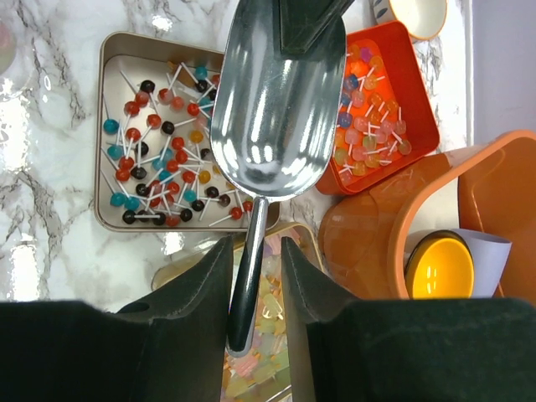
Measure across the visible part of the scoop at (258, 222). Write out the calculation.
True size ≈ 13.9 cm
Edge pixels: (238, 355), (284, 55)
Size in pixels = √((284 - 238)² + (355 - 55)²) = 304 px
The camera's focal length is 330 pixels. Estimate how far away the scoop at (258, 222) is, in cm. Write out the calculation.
Depth = focal length × true size / size in pixels = 330 × 13.9 / 304 = 15.1 cm
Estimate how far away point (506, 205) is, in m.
0.448
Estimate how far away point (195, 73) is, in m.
0.369
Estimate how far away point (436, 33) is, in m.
0.471
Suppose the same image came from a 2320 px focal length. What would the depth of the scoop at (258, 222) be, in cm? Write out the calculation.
Depth = focal length × true size / size in pixels = 2320 × 13.9 / 304 = 106.1 cm
